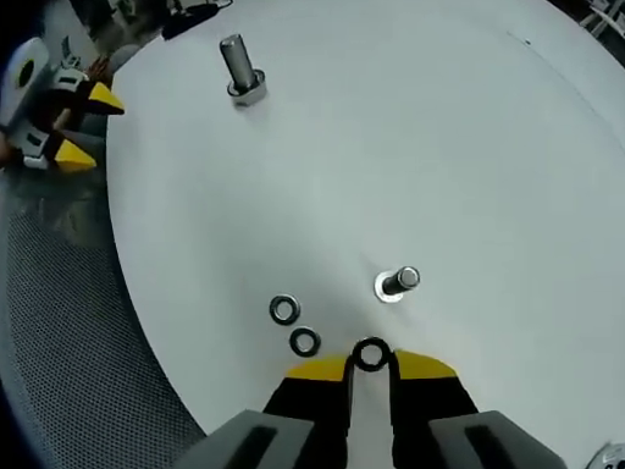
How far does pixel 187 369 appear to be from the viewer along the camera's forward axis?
0.518 feet

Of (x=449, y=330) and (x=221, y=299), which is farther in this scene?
(x=221, y=299)

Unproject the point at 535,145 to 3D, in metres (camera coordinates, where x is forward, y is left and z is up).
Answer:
(0.160, -0.201, 0.086)

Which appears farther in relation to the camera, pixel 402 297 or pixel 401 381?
pixel 402 297

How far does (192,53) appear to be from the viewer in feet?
0.906

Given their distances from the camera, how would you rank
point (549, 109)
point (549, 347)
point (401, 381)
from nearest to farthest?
point (401, 381) → point (549, 347) → point (549, 109)

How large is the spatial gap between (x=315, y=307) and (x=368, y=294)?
0.110 feet

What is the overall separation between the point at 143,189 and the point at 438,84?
0.982 feet

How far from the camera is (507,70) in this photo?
190 millimetres

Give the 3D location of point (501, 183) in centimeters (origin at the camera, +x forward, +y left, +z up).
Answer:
(15.7, -14.3, 4.1)

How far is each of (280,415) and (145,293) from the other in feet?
0.577

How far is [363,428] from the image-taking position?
0.129 meters

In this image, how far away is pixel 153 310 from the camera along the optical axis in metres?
0.175

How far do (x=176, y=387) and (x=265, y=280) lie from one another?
12.0 centimetres

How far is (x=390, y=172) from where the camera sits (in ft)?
0.565

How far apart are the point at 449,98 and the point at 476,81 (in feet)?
0.175

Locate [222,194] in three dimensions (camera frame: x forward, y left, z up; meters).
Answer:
(0.189, 0.070, 0.030)

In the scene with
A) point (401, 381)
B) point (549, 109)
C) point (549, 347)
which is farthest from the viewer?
point (549, 109)

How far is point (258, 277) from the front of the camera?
0.167 meters

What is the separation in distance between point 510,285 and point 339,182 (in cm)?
14.3

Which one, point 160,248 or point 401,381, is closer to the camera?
point 401,381

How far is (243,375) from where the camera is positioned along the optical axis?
5.94 inches

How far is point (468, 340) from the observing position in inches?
5.23
